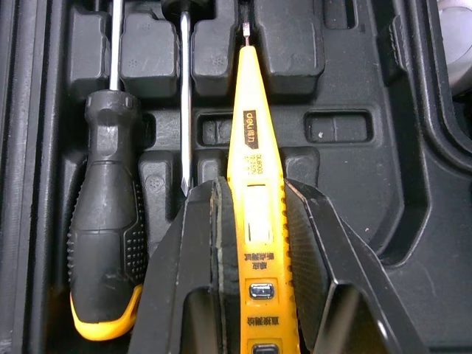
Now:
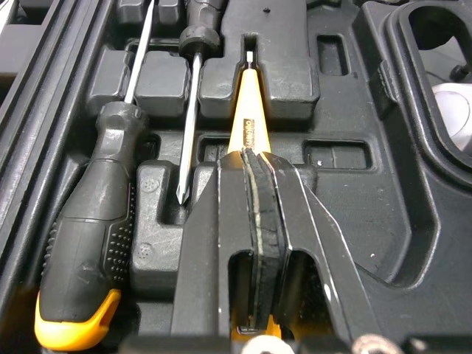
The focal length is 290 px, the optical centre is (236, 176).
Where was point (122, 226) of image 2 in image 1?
[134, 230]
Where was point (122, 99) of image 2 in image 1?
[108, 82]
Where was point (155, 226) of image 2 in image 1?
[167, 224]
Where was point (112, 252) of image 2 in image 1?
[130, 257]
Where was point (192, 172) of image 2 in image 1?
[193, 163]
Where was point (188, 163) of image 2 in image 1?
[189, 152]
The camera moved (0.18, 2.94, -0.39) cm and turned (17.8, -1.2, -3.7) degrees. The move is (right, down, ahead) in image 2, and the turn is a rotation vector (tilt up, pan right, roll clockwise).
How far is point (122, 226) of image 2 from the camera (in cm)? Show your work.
Same point in image 1: (134, 230)
Lens distortion: small
With the camera's turn undone = (134, 230) rotated by (-17.8, 1.2, 3.7) degrees = (123, 324)
Disparity in y = 324 − 226 = 98 px
Pixels from centre = 324 − 176 = 148 px
Depth = (focal length × move down − pixels from centre × move ahead) / disparity = (290 × 2.94 − 148 × (-0.39)) / 98 = (852.6 − (-57.72)) / 98 = 910.32 / 98 = 9.3 cm
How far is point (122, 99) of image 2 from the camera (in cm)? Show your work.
Same point in image 1: (108, 82)
Lens distortion: small
With the camera's turn undone = (108, 82) rotated by (-17.8, 1.2, 3.7) degrees = (125, 168)
Disparity in y = 168 − 99 = 69 px
Pixels from centre = 168 − 176 = -8 px
Depth = (focal length × move down − pixels from centre × move ahead) / disparity = (290 × 2.94 − (-8) × (-0.39)) / 69 = (852.6 − 3.12) / 69 = 849.48 / 69 = 12.3 cm
